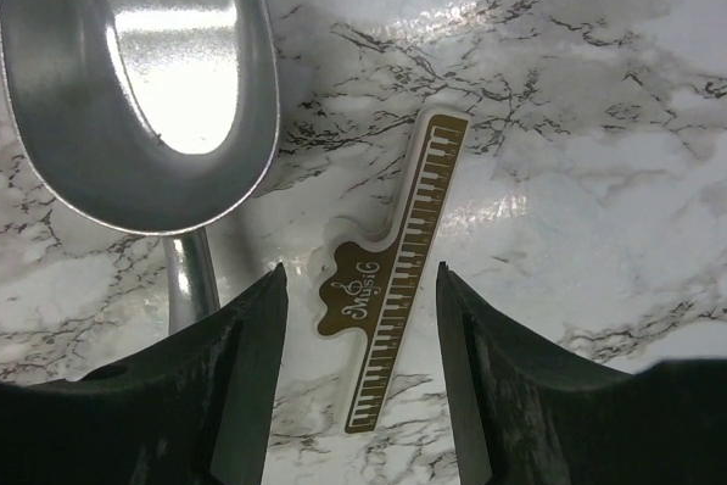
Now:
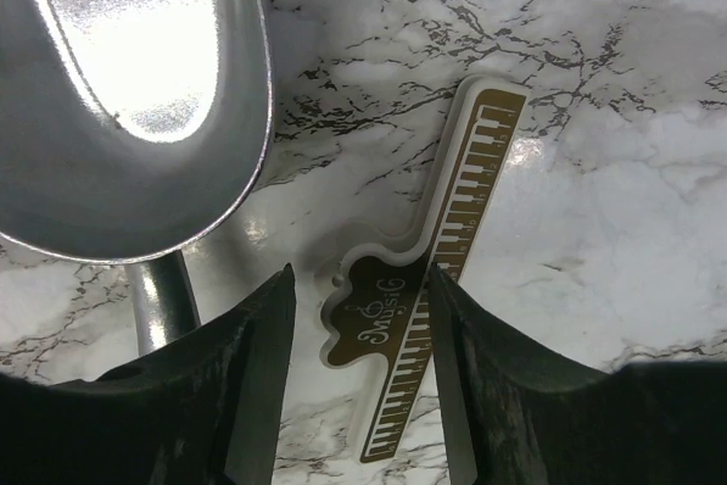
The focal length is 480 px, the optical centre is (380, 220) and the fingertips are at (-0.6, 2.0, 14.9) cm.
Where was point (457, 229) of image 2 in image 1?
[420, 224]
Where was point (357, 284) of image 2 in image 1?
[341, 265]
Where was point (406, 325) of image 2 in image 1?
[381, 305]
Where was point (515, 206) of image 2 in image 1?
[467, 207]
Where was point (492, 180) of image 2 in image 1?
[446, 185]
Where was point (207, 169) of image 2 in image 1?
[225, 173]
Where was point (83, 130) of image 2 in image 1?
[135, 145]
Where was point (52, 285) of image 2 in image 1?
[95, 273]
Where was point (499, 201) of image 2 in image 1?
[453, 203]
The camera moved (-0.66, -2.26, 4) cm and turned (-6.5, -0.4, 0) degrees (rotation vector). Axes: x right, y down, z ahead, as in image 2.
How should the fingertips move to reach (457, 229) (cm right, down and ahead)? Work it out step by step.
In image 1: (420, 224)
Lens distortion: small
Corrected for the turn = (420, 224) rotated by (6.5, 0.4, 0) degrees = (424, 169)
Disparity in y = 169 - 229 = -60 px
Pixels from centre = 169 - 220 = -51 px
Depth = (focal length * move down - pixels from centre * move ahead) / disparity = (480 * (-2.26) - (-51) * 4) / (-60) = (-1084.8 - (-204)) / (-60) = -880.8 / (-60) = 14.7 cm
Right of the camera = (x - centre x) * depth / focal length = (457 - 380) * 14.7 / 480 = 2.4 cm
Down from the camera = (y - centre y) * depth / focal length = (229 - 220) * 14.7 / 480 = 0.3 cm
Offset = (right, down, depth) - fingertips = (2.4, 0.3, 14.7) - (-0.6, 2.0, 14.9) = (3.0, -1.7, -0.2) cm
If I closed now, would that point be between the fingertips? maybe
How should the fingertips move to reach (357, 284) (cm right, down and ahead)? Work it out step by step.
In image 1: (341, 265)
Lens distortion: small
Corrected for the turn = (341, 265) rotated by (6.5, 0.4, 0) degrees = (345, 210)
Disparity in y = 210 - 284 = -74 px
Pixels from centre = 210 - 220 = -10 px
Depth = (focal length * move down - pixels from centre * move ahead) / disparity = (480 * (-2.26) - (-10) * 4) / (-74) = (-1084.8 - (-40)) / (-74) = -1044.8 / (-74) = 14.1 cm
Right of the camera = (x - centre x) * depth / focal length = (357 - 380) * 14.1 / 480 = -0.7 cm
Down from the camera = (y - centre y) * depth / focal length = (284 - 220) * 14.1 / 480 = 1.9 cm
Offset = (right, down, depth) - fingertips = (-0.7, 1.9, 14.1) - (-0.6, 2.0, 14.9) = (-0.1, -0.1, -0.8) cm
If I closed now, would that point be between the fingertips? yes
